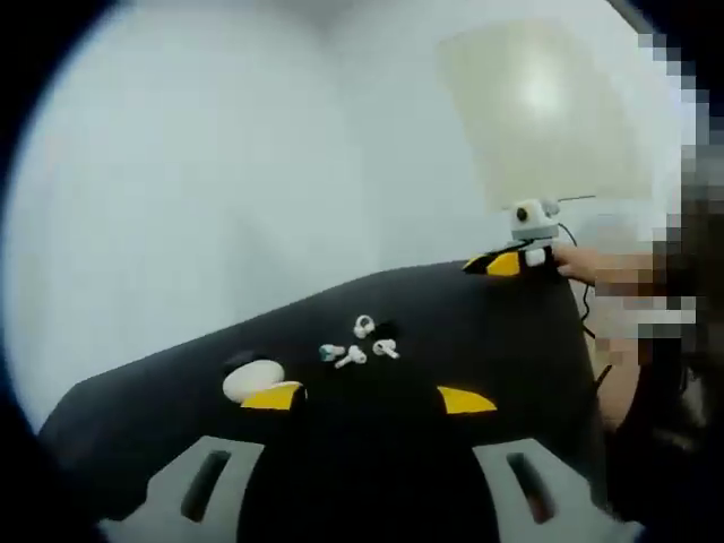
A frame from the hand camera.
The camera is separated from the white charging case at 251,379 by 17.5 cm.
From the viewpoint of this photo, pixel 307,267 is 76.3 cm away.
Relative to the camera, pixel 565,253 is deeper than pixel 300,380 by 8.1 cm.
Comparing pixel 324,227 with pixel 487,285, the nearer to the camera is pixel 487,285.
Between pixel 231,336 and pixel 205,402, the one lying at greater depth is pixel 231,336.
Going straight from pixel 300,380 to the white charging case at 251,379 covers 5.0 cm.
